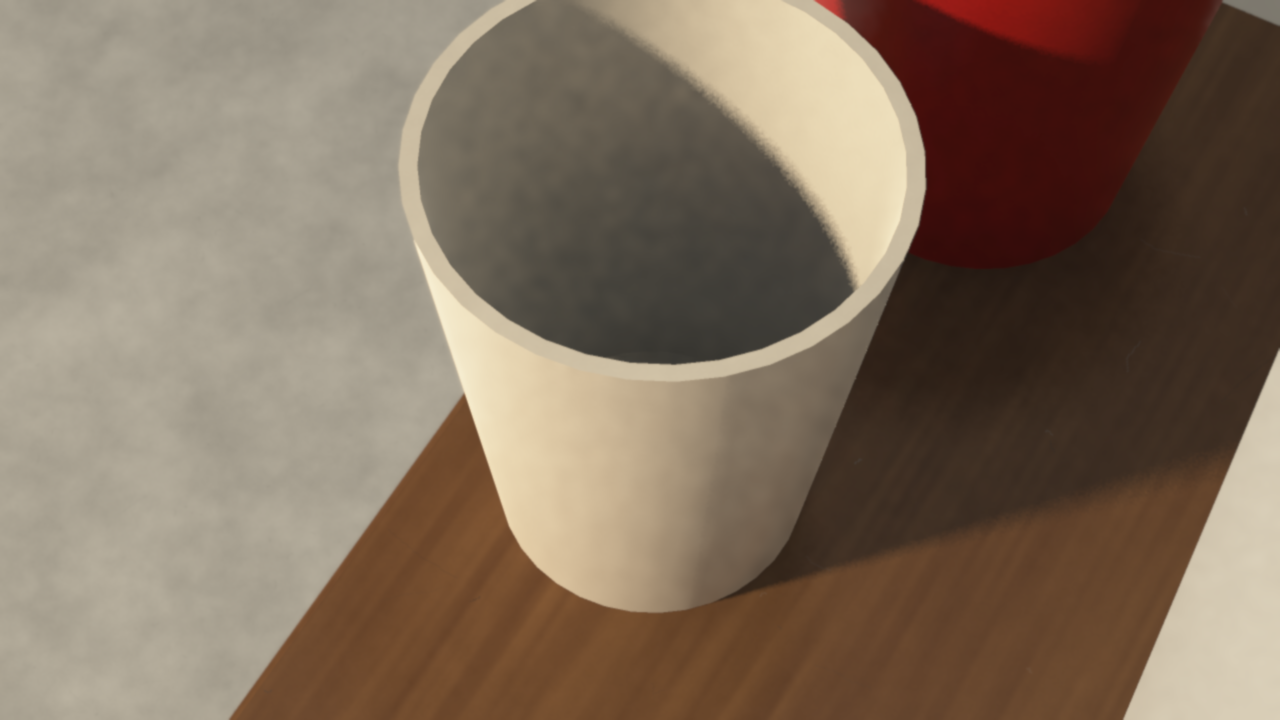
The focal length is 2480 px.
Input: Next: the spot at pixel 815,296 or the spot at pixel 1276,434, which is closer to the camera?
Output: The spot at pixel 1276,434, it seems.
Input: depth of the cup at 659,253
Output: 46.9cm or so.
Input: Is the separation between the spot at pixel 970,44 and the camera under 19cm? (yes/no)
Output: No
